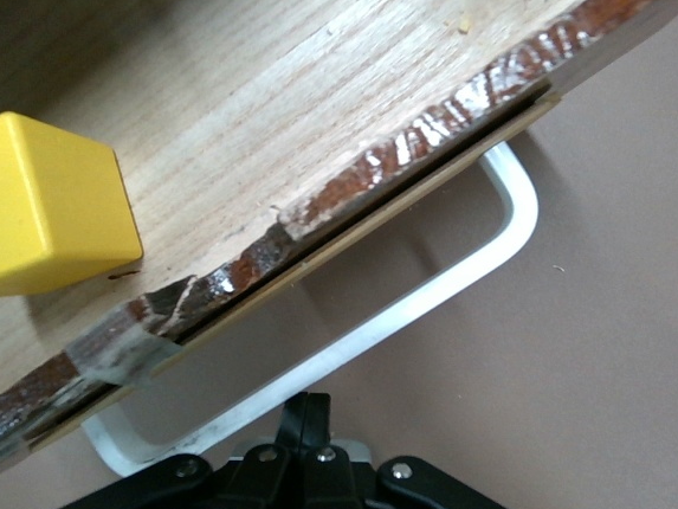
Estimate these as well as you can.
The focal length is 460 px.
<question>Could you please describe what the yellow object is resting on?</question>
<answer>It is resting on a flat, light brown surface with a visible grain and a worn, dark reddish-brown edge.</answer>
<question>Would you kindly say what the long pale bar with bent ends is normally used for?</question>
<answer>It is normally used as a handle for pulling something open or closed.</answer>
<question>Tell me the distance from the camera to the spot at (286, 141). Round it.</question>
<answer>Roughly 7 in</answer>
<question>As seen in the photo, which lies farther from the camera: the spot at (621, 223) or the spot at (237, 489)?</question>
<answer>The spot at (621, 223)</answer>
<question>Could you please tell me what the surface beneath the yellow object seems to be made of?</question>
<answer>Light-coloured wood</answer>
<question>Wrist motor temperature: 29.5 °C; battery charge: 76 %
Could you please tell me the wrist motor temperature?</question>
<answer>The wrist motor temperature is 29.5 °C.</answer>
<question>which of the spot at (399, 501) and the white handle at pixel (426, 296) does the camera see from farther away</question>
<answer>The white handle at pixel (426, 296)</answer>
